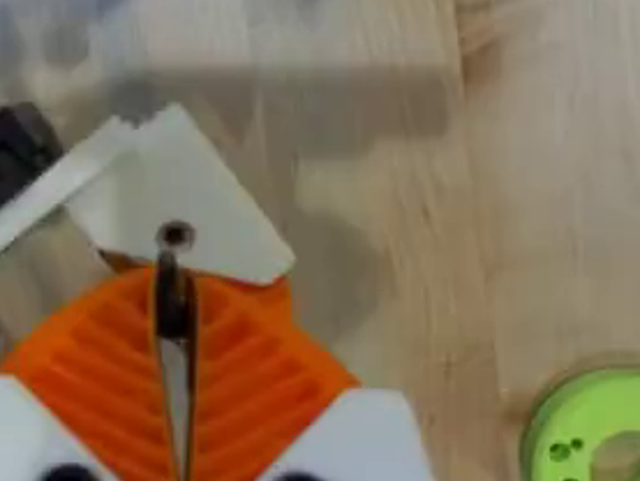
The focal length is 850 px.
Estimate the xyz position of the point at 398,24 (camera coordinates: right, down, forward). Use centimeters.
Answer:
(3.4, -9.6, 39.4)

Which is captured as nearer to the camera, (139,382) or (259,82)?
(139,382)

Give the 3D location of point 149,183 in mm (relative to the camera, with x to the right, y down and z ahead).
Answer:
(-44, -15, 215)

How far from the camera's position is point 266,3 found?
384mm

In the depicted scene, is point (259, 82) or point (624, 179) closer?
point (259, 82)

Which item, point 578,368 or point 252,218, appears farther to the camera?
point 578,368

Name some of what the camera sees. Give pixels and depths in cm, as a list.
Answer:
- white holder [204,183]: 21.9 cm
- thin dark screw [174,276]: 18.2 cm

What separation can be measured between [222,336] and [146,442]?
32mm

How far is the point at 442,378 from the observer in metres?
0.427

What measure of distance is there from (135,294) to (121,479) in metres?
0.049

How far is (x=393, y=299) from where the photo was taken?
0.416 meters

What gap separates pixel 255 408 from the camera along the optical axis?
0.533ft

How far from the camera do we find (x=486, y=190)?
0.413 metres

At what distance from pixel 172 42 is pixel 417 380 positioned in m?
0.199

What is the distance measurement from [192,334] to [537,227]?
27.6cm

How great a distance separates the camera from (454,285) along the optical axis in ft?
1.375

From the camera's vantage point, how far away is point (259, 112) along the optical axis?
391 millimetres

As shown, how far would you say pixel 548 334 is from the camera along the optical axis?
43.0cm
